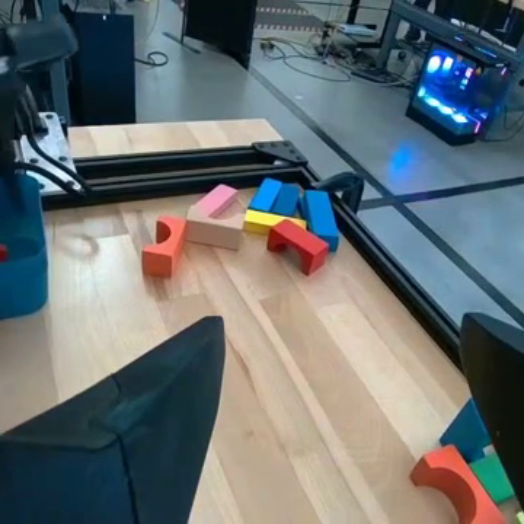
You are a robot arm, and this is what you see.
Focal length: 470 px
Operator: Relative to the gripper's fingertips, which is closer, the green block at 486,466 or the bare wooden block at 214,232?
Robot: green block
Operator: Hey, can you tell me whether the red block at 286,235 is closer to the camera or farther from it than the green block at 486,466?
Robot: farther
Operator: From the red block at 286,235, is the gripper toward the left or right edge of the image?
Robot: right
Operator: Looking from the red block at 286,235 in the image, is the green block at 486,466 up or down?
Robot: down
